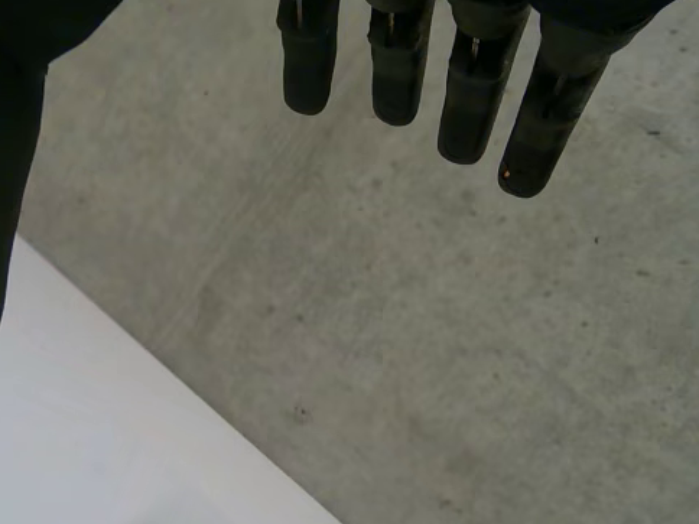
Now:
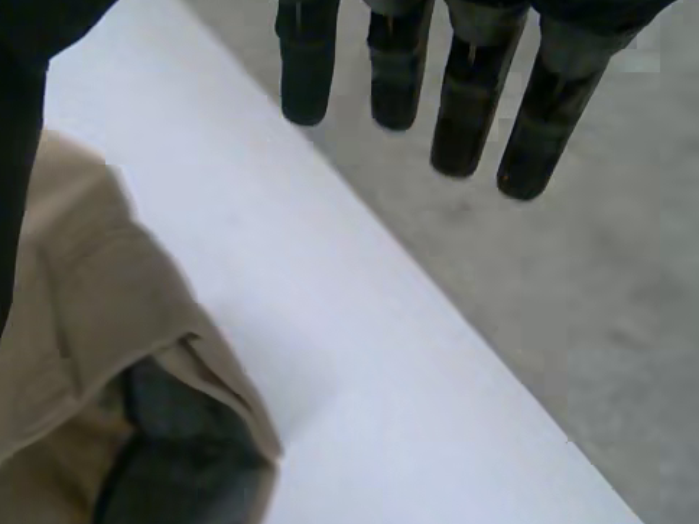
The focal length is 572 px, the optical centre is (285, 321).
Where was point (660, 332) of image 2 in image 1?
[473, 494]
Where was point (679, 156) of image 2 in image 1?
[451, 358]
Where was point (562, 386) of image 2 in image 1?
out of view
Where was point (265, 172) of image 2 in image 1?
[126, 409]
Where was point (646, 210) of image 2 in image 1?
[438, 399]
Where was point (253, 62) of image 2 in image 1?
[109, 304]
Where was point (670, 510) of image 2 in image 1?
out of view
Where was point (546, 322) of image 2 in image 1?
[387, 498]
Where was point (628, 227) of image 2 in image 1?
[430, 413]
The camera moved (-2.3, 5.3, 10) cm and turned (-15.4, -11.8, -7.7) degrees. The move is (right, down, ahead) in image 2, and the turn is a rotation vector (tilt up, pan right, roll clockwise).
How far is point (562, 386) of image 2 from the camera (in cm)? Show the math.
In image 1: out of view, so can't triangulate
Depth: about 60.1 cm
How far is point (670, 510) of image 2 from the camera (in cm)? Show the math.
In image 1: out of view, so can't triangulate
Depth: about 58.2 cm
